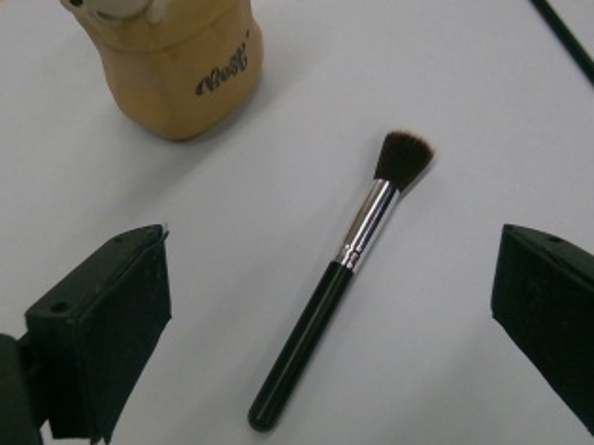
Say which is more distant from the camera: the makeup brush @ (338, 270) or the surface at (106, 206). Answer in a sentence.
As for the makeup brush @ (338, 270) and the surface at (106, 206), the farther away is the surface at (106, 206).
Please compare the surface at (106, 332) and the surface at (413, 391) and say which is nearer to the camera. Answer in a sentence.
Measured from the camera, the closer of the surface at (106, 332) and the surface at (413, 391) is the surface at (106, 332).
the depth at the surface at (238, 391)? Answer in a sentence.
The distance from the camera to the surface at (238, 391) is 0.169 m.
